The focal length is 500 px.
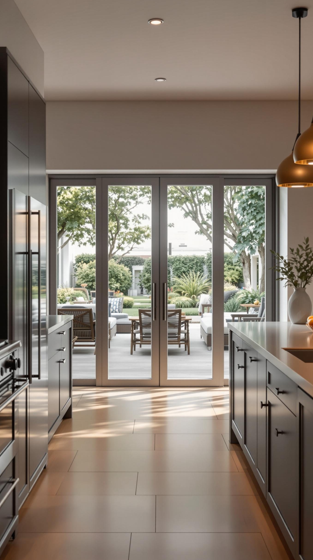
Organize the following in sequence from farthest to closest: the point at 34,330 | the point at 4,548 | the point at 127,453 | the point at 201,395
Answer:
the point at 201,395 > the point at 127,453 > the point at 34,330 > the point at 4,548

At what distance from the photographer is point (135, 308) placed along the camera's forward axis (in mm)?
5765

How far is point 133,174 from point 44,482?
3.58 metres

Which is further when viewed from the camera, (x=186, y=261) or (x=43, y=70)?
(x=186, y=261)

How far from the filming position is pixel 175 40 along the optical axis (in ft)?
12.9

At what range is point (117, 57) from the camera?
14.0 ft

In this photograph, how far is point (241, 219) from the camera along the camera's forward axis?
576 cm

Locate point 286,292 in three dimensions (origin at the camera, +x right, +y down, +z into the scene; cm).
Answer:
(142, 13, 547)

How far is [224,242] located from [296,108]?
1651 millimetres

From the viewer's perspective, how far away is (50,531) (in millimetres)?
2578

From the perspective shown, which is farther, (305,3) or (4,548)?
(305,3)

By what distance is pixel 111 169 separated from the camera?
5.44m

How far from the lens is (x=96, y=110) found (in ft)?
17.7

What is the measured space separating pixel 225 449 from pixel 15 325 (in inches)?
78.9

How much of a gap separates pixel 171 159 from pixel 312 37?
1944 millimetres

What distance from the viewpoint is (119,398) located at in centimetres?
522

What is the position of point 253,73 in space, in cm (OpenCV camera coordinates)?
(91, -193, 463)

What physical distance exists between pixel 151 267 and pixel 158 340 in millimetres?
849

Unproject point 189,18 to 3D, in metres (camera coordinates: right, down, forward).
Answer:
(0.24, -1.90, 3.59)

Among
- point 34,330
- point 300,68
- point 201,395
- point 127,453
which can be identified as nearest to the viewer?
point 34,330

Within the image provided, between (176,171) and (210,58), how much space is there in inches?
56.6

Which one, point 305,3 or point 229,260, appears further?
point 229,260

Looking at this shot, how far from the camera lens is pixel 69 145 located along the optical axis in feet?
17.7
